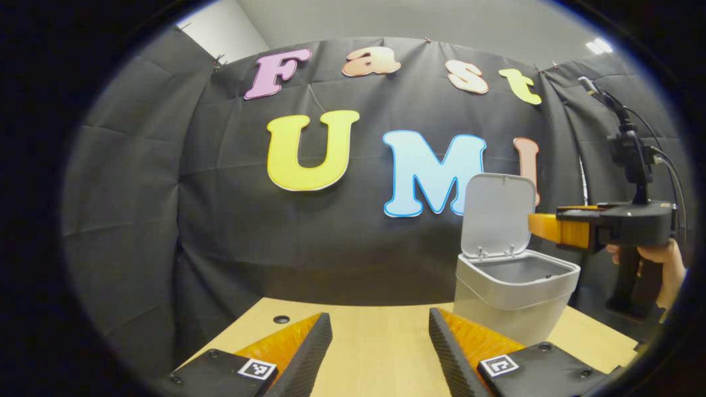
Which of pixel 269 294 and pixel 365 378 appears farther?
pixel 269 294

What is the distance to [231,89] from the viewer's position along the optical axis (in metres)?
0.78

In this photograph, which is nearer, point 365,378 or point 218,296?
point 365,378

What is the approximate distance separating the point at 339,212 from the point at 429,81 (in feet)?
2.43

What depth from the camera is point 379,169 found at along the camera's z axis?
751 millimetres

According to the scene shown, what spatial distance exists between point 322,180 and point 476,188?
49.3 cm

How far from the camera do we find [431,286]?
2.305 feet

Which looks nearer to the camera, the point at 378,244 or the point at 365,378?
the point at 365,378

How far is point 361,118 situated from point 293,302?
2.743 ft

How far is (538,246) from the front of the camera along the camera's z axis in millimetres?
634

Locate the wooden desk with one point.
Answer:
(378, 388)

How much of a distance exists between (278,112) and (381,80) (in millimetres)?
448

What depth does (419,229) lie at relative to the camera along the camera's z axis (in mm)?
728

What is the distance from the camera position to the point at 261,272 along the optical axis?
711 millimetres

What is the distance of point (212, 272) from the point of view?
704mm

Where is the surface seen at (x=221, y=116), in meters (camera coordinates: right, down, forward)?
(-0.599, -0.430, 0.762)

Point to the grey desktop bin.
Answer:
[511,302]

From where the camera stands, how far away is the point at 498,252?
0.41 metres

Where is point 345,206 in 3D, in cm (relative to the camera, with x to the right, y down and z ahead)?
(-2.7, 3.0, 73.7)
